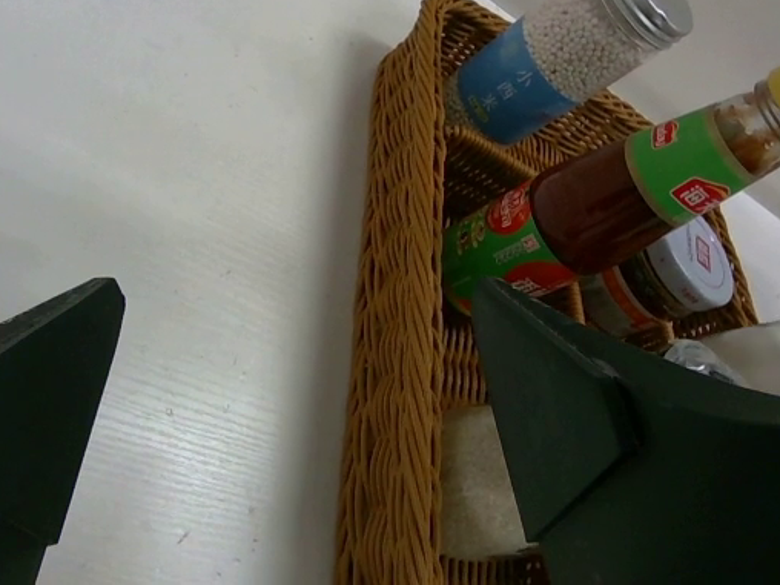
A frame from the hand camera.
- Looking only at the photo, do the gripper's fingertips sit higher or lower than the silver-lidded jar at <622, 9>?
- Lower.
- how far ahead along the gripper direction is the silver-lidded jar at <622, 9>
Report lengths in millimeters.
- 175 millimeters.
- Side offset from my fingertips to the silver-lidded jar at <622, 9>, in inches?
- Right by 6.0 inches.
